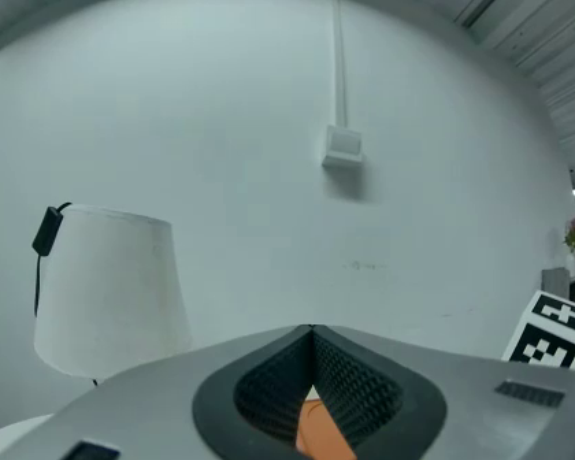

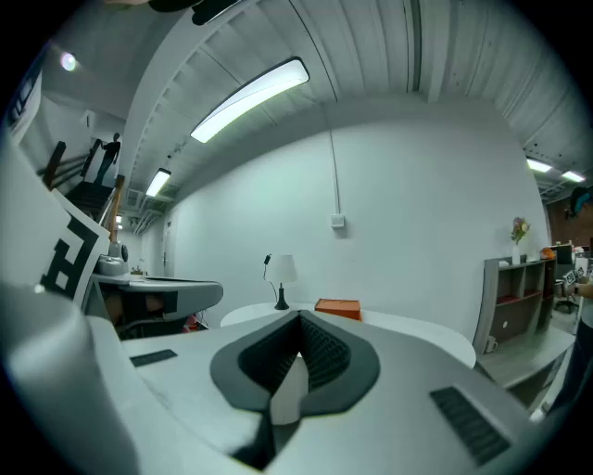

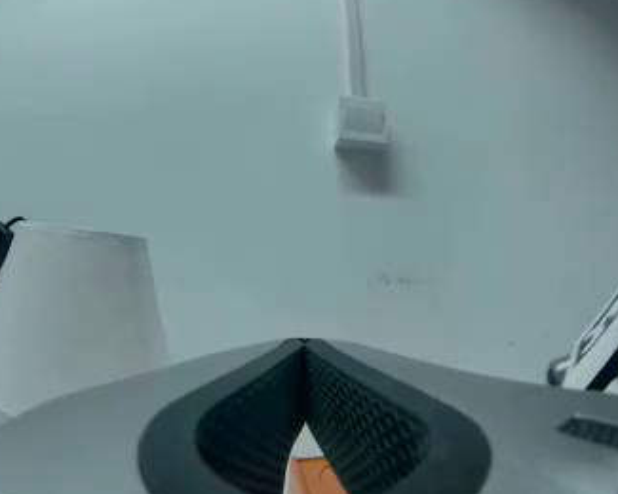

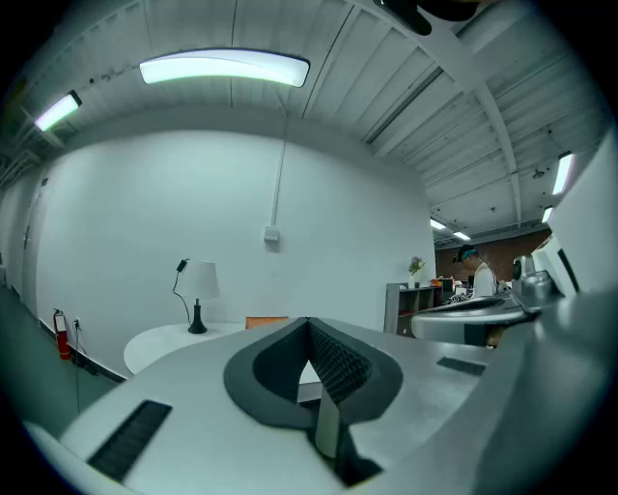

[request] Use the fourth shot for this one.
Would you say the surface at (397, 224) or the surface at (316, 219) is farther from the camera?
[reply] surface at (397, 224)
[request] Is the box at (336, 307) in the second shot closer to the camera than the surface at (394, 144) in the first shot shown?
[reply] no
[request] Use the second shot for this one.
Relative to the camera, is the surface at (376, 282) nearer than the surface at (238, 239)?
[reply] yes
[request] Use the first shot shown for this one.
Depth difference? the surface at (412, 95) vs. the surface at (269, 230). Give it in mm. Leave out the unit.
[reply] 94
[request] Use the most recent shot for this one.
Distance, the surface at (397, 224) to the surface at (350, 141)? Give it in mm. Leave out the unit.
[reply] 1030
